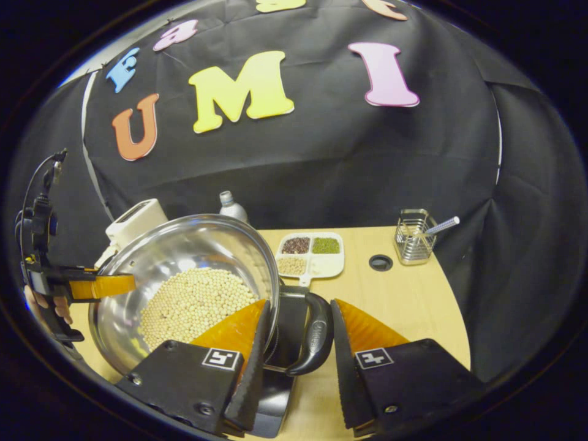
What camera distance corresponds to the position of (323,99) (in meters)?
0.466

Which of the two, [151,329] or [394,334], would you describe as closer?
[394,334]

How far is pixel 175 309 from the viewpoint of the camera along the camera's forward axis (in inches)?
6.95

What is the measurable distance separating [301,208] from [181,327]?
55.7 centimetres

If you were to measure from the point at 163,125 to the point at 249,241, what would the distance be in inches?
29.18

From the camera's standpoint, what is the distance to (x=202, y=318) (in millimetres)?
166

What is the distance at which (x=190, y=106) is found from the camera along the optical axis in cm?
52.2

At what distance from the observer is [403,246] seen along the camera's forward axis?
0.367m

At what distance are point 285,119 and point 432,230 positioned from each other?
51.7 centimetres

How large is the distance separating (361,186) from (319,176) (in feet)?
0.449

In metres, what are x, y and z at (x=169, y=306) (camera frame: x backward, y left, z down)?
(-0.181, 0.151, 0.117)

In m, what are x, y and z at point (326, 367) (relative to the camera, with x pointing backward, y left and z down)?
(-0.196, -0.044, 0.232)

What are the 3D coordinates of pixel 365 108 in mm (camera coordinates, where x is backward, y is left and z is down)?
(-446, -203, -366)

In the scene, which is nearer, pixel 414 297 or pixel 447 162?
pixel 414 297

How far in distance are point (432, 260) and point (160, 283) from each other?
52.1 cm

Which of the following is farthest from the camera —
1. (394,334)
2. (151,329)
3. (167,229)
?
(167,229)

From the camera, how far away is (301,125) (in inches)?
20.56

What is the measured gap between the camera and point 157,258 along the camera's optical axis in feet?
0.741

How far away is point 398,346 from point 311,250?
400 mm

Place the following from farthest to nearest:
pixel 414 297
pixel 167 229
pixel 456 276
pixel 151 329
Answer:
pixel 456 276
pixel 414 297
pixel 167 229
pixel 151 329

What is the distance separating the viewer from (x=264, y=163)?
60.2 cm

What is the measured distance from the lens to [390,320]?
0.844ft
